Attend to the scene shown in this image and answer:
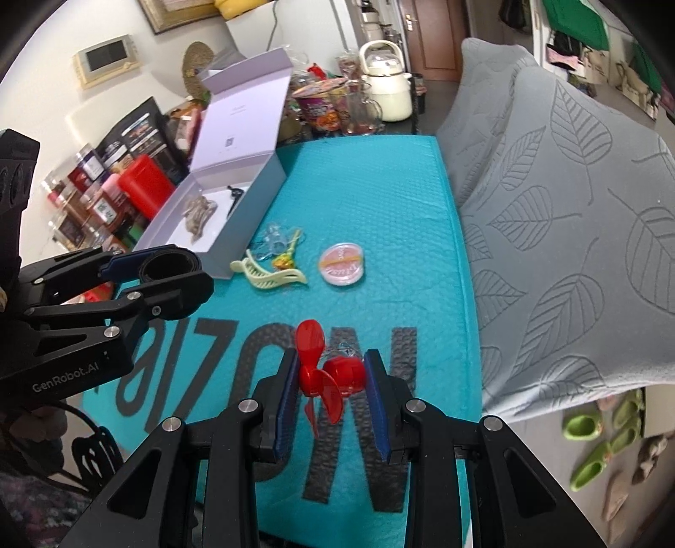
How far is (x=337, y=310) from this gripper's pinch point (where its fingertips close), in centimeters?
14.2

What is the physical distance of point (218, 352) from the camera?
0.28 meters

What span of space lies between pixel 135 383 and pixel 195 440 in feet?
1.12

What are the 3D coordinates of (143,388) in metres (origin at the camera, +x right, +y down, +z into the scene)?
(-0.265, 0.142, 0.272)

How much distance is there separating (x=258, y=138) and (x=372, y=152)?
20.5cm

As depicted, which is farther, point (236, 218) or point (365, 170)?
point (365, 170)

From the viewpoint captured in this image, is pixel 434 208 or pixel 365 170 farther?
pixel 365 170

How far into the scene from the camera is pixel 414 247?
11.23 inches

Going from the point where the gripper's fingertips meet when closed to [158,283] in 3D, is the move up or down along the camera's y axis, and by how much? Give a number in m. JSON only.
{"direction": "up", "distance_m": 0.038}

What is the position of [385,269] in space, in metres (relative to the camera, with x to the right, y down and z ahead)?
(0.059, -0.019, 0.282)

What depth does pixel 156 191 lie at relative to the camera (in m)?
0.46

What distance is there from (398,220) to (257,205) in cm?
20.9

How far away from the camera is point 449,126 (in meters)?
0.68

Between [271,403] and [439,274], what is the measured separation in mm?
231

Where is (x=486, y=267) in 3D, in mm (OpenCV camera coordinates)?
(243, -31, 358)

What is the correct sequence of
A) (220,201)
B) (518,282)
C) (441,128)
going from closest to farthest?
1. (518,282)
2. (220,201)
3. (441,128)

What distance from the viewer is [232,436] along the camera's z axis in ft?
0.20

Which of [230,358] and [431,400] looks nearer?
[431,400]

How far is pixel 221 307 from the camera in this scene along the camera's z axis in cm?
31.3

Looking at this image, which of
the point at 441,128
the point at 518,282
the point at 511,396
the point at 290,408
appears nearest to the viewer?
the point at 290,408

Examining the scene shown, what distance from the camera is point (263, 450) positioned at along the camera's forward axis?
0.198 feet

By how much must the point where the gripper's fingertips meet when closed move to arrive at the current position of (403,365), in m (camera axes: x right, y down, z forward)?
(0.064, 0.034, 0.093)

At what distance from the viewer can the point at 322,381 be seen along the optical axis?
10.0 centimetres

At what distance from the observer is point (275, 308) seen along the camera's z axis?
291 mm

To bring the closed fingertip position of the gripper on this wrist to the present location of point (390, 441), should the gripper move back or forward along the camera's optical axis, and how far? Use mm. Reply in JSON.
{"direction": "back", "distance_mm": 66}

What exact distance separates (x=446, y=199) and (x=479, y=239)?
0.13 metres

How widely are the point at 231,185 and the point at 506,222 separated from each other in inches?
19.89
